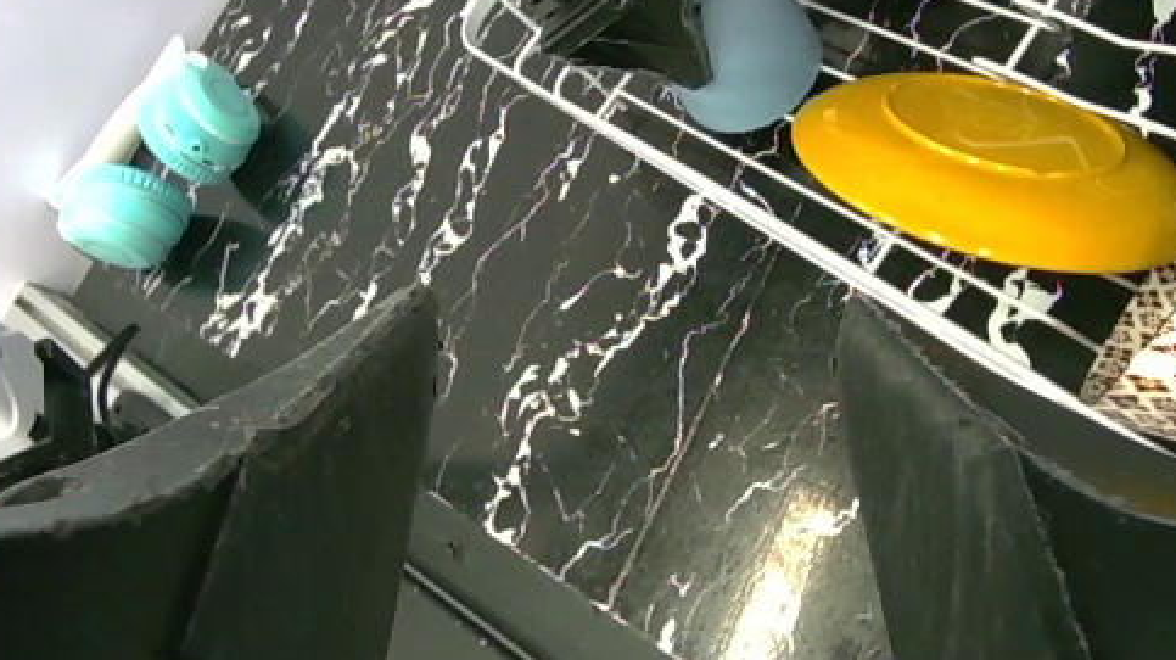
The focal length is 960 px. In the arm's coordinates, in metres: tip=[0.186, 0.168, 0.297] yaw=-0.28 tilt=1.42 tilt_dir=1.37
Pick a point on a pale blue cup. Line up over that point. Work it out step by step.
Pale blue cup: at (765, 49)
Spot straight below the gripper: (989, 573)
Error right in the image ≈ -0.045 m
Error up in the image ≈ 0.223 m
Image right, in the arm's axes = (cos(yaw), sin(yaw)) = (cos(-0.28), sin(-0.28)) = (0.961, -0.276)
Image up, in the arm's axes = (-sin(yaw), cos(yaw)) = (0.276, 0.961)
Move = error right × image right + error up × image up = -0.045 × (0.961, -0.276) + 0.223 × (0.276, 0.961) = (0.018, 0.227) m
Goal = tip + move = (0.186, 0.168) + (0.018, 0.227) = (0.204, 0.395) m
Length of the move = √(0.018² + 0.227²) = 0.228 m
Lined up before moving (within 0.02 m)? 0.228 ≥ 0.02, so no
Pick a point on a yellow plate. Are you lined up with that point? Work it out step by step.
Yellow plate: at (982, 169)
Spot straight below the gripper: (989, 573)
Error right in the image ≈ 0.040 m
Error up in the image ≈ 0.108 m
Image right, in the arm's axes = (cos(yaw), sin(yaw)) = (cos(-0.28), sin(-0.28)) = (0.961, -0.276)
Image up, in the arm's axes = (-sin(yaw), cos(yaw)) = (0.276, 0.961)
Move = error right × image right + error up × image up = 0.040 × (0.961, -0.276) + 0.108 × (0.276, 0.961) = (0.068, 0.093) m
Goal = tip + move = (0.186, 0.168) + (0.068, 0.093) = (0.254, 0.261) m
Length of the move = √(0.068² + 0.093²) = 0.115 m
Lined up (within 0.02 m)? 0.115 ≥ 0.02, so no
